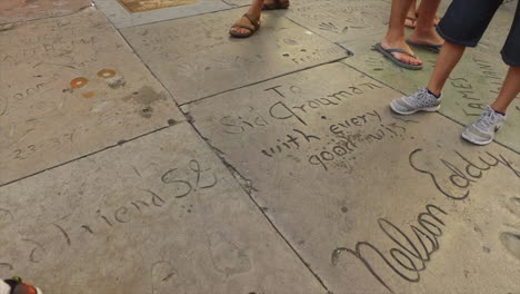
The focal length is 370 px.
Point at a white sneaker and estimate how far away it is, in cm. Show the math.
Pixel: (416, 103)
Edge pixels: (390, 106), (440, 99)
Span in the image = √((440 - 390)² + (106 - 99)²) = 50 px
Real span ≈ 21.5 cm
Distance from the camera = focal length · real span / span in the image = 370 · 21.5 / 50 = 159.1 cm
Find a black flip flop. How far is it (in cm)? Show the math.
Pixel: (395, 59)
Edge pixels: (373, 46), (421, 68)
Span in the image = √((421 - 373)² + (68 - 46)²) = 53 px
Real span ≈ 29.1 cm
Distance from the camera = focal length · real span / span in the image = 370 · 29.1 / 53 = 203.2 cm
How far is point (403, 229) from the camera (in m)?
1.148
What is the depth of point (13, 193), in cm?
121.7
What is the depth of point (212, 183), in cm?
126.9
